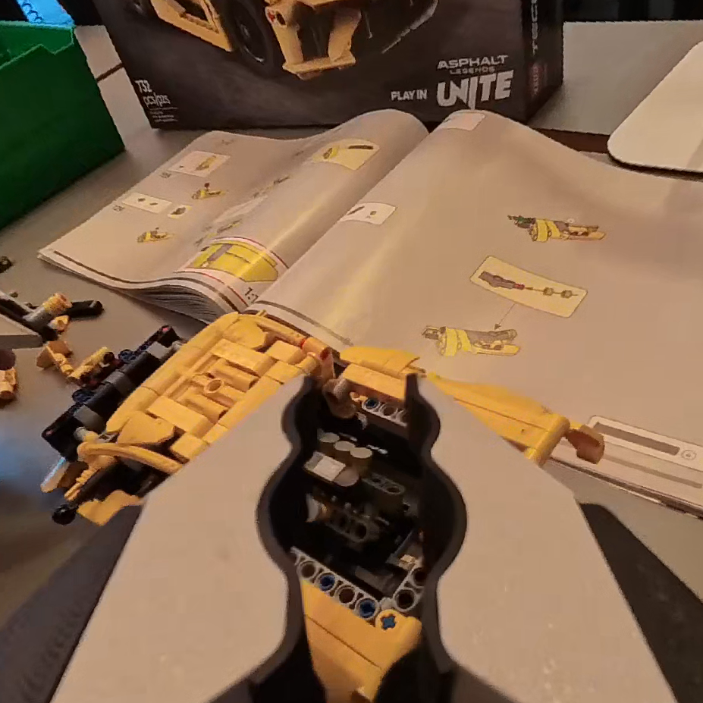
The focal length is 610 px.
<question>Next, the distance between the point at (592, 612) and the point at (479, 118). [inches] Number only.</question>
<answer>14.1</answer>
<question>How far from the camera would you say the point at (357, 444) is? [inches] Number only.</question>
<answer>9.4</answer>
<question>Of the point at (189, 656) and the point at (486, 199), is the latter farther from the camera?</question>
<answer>Yes</answer>
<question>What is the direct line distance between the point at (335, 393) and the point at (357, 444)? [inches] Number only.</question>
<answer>0.9</answer>
